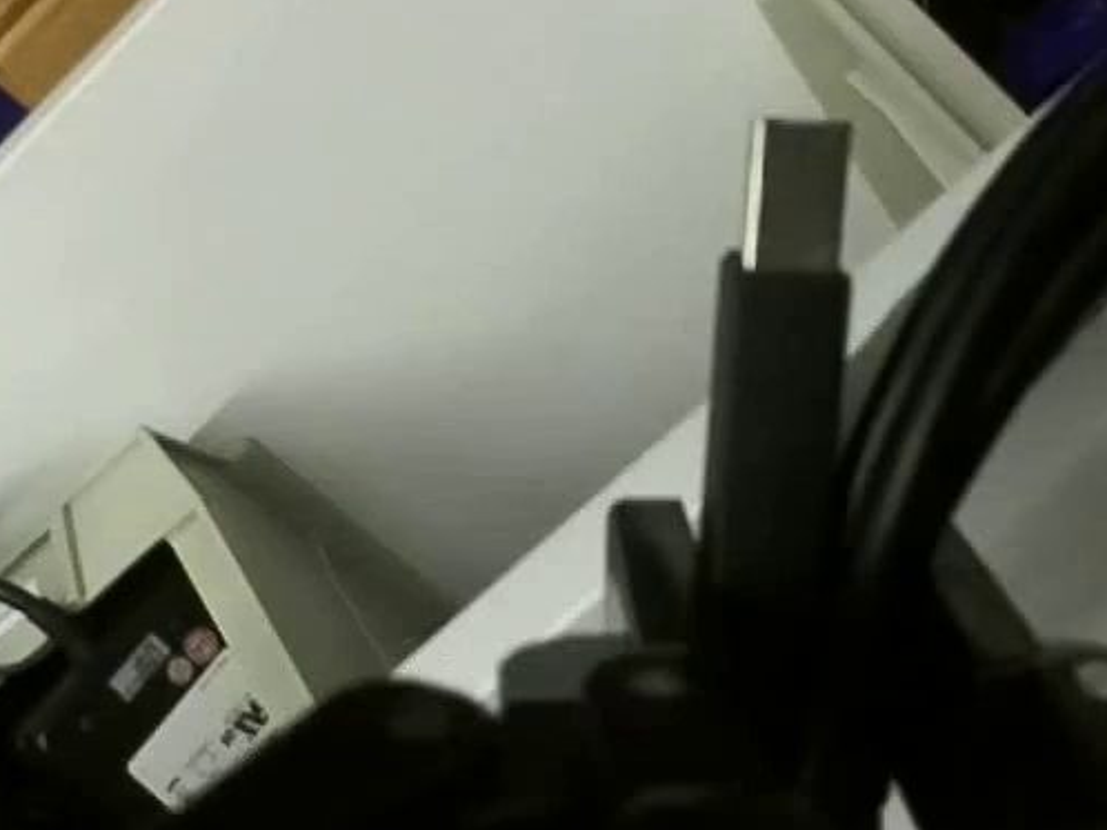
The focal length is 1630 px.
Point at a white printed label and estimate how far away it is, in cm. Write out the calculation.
Pixel: (221, 722)
Endpoints: (157, 795), (248, 686)
Span in the image = √((248 - 157)² + (795 - 686)²) = 142 px
True span ≈ 4.4 cm
Distance = focal length · true span / span in the image = 1630 · 4.4 / 142 = 50.5 cm
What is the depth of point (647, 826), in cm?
10.1
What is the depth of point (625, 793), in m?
0.111
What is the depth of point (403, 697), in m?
0.121
